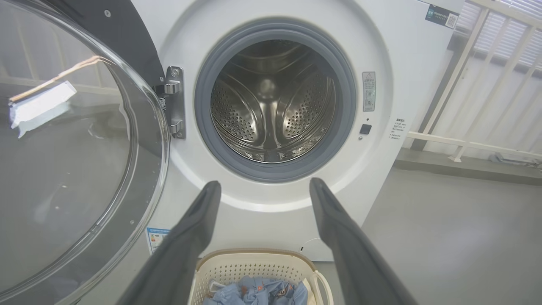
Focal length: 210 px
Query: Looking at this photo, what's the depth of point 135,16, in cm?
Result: ~23.8 centimetres
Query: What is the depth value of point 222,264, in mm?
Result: ~487 millimetres
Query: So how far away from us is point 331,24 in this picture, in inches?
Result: ~13.6 inches
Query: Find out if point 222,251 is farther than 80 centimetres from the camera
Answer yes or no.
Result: no
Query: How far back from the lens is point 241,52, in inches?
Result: ~14.2 inches
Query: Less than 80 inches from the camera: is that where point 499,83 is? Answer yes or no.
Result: yes
